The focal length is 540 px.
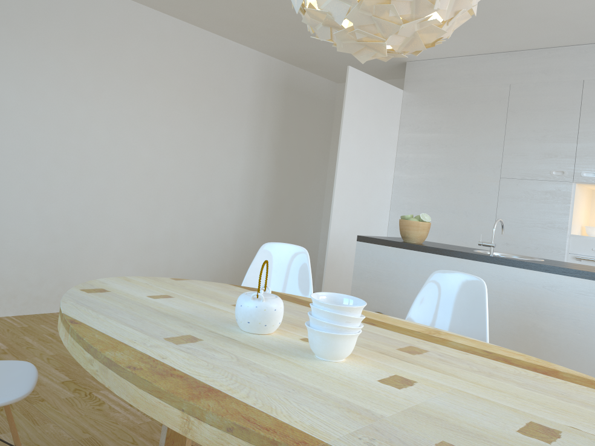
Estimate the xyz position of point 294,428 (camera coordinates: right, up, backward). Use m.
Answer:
(-0.01, -0.37, -0.98)

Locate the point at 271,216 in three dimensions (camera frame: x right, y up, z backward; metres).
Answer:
(-0.30, 0.08, -6.17)

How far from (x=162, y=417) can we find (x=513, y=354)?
1.15 m

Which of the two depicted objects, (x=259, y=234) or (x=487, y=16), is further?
(x=259, y=234)

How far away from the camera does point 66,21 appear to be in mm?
4168

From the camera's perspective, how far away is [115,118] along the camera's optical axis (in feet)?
15.0

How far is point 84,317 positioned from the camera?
5.11ft

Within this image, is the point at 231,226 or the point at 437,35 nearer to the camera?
the point at 437,35

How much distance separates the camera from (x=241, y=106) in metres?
5.64

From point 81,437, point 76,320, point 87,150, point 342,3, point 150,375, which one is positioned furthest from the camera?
point 87,150

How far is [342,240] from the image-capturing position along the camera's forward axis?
4.96 m

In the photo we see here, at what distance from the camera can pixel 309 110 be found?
6.46 meters

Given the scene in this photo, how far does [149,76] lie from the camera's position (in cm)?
478

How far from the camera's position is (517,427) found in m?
1.11

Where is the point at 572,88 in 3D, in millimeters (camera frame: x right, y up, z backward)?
(2300, 1125, -4413)

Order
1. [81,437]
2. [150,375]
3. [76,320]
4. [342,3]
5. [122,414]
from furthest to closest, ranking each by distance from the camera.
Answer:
[122,414] > [81,437] > [76,320] > [342,3] > [150,375]

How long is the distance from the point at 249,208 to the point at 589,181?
330 centimetres

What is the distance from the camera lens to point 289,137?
6247 mm

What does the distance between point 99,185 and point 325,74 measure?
10.3 ft

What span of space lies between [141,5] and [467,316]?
3897 mm

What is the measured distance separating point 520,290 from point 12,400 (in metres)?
2.42

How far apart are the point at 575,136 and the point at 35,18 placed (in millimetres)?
4399

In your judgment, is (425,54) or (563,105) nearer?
(563,105)
